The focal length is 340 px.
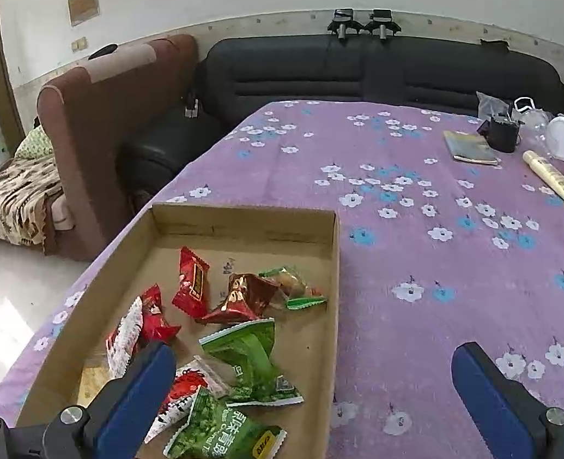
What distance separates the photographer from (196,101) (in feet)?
5.196

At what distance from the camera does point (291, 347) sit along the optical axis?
0.239 m

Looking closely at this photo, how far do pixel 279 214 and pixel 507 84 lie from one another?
148.0 centimetres

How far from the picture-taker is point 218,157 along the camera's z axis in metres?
0.511

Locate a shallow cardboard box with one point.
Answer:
(330, 307)

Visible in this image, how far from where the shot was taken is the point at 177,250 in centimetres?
33.7

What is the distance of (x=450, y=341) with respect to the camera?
8.98 inches

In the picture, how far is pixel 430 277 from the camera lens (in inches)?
11.23

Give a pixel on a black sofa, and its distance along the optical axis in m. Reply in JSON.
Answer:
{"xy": [374, 83], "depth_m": 1.349}

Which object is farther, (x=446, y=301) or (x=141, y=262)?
(x=141, y=262)

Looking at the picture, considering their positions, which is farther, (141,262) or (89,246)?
(89,246)

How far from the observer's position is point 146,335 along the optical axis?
0.232 meters

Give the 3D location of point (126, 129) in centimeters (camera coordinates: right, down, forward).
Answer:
(-68.5, -43.7, 131.0)

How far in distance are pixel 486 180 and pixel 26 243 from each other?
202.1 centimetres

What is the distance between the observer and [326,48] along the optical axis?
4.466 feet

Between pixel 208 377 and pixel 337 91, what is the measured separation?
143.8 centimetres

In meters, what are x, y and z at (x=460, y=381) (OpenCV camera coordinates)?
(0.058, 0.050, 0.091)

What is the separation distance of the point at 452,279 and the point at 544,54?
176.5cm

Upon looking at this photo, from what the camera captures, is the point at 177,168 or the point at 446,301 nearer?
the point at 446,301
